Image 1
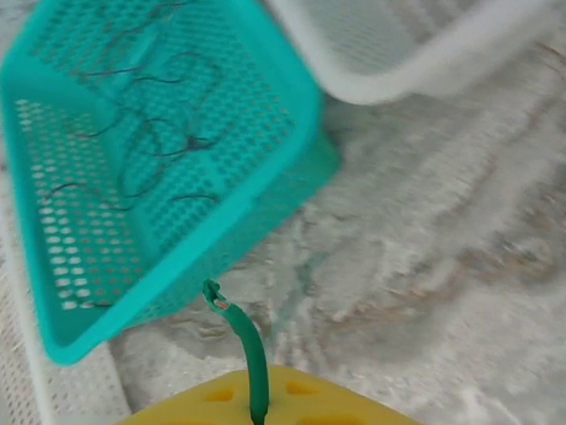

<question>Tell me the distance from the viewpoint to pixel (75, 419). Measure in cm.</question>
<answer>33.8 cm</answer>
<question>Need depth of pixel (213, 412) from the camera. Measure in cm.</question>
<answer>7.2 cm</answer>
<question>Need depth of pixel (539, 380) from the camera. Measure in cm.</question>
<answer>25.3 cm</answer>
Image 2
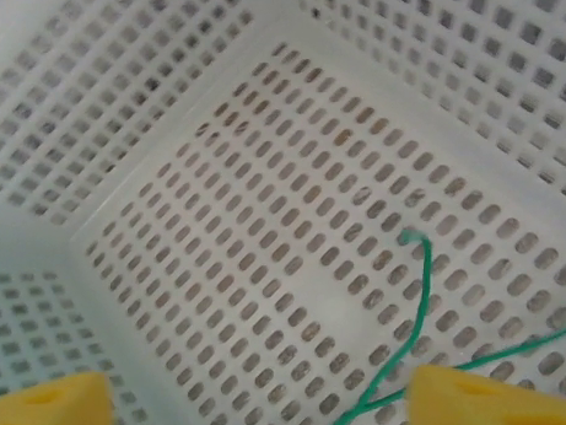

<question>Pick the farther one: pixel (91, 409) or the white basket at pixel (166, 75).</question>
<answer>the white basket at pixel (166, 75)</answer>
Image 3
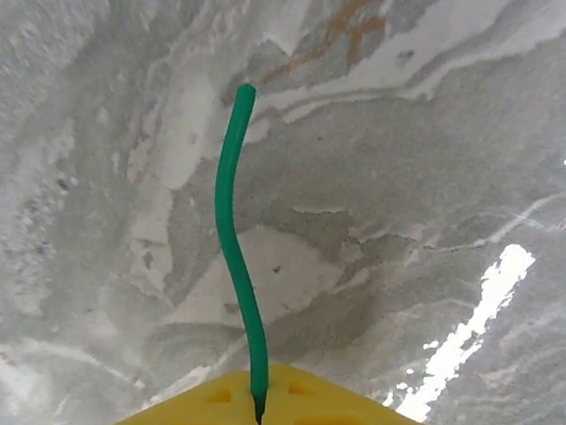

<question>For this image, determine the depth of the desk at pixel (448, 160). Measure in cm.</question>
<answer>8.3 cm</answer>
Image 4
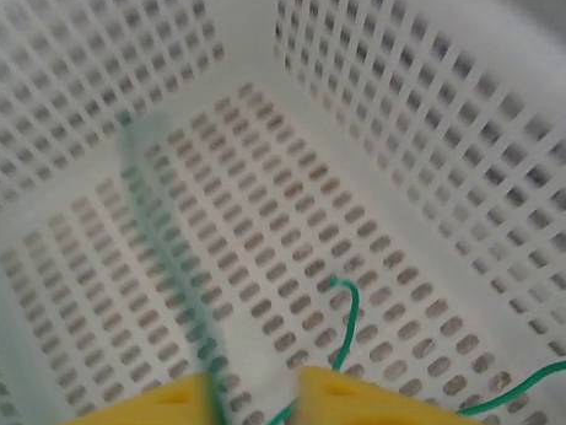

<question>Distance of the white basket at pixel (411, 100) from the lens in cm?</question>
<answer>19.2 cm</answer>
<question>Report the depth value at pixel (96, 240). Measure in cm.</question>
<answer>24.5 cm</answer>
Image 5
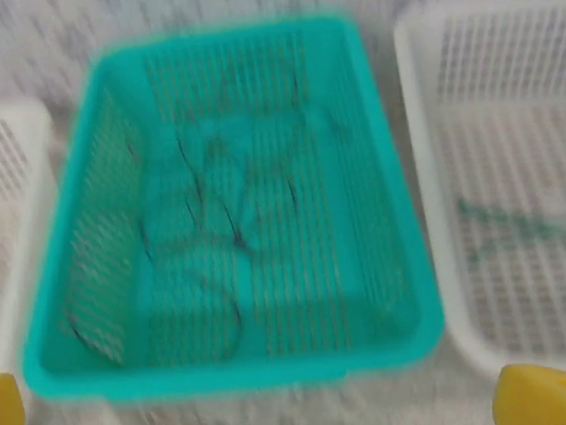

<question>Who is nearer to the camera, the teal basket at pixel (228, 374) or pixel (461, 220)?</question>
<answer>the teal basket at pixel (228, 374)</answer>
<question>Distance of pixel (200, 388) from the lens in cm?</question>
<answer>27.2 cm</answer>
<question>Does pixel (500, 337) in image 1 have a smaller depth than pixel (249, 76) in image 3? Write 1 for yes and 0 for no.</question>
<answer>0</answer>
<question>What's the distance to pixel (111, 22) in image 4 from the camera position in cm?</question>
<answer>21.7 cm</answer>
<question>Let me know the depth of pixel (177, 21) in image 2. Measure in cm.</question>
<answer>24.3 cm</answer>
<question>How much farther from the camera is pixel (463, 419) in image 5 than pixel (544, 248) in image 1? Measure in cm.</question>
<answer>8.2 cm</answer>
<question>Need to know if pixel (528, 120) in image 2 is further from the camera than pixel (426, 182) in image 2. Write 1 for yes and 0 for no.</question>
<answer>0</answer>
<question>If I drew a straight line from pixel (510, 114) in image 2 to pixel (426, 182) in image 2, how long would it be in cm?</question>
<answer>4.8 cm</answer>
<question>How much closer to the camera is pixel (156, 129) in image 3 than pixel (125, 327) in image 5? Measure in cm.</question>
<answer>30.7 cm</answer>
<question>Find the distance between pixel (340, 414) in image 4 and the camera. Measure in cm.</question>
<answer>7.2 cm</answer>
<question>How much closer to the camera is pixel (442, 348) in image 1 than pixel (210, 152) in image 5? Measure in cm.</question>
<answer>23.1 cm</answer>
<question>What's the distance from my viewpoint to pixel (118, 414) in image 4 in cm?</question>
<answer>7.1 cm</answer>
